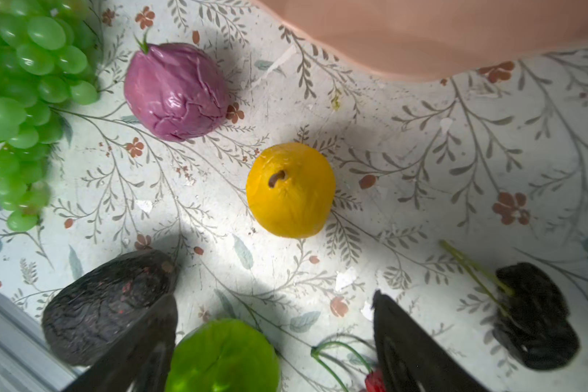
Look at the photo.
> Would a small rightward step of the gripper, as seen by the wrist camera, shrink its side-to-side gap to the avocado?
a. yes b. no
b
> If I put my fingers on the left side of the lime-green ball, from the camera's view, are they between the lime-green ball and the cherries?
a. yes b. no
b
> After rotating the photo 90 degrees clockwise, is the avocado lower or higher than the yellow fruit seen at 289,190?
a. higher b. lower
a
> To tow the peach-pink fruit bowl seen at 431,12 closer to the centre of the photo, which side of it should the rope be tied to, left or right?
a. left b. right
a
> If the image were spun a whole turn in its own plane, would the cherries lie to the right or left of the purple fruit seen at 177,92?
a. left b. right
b
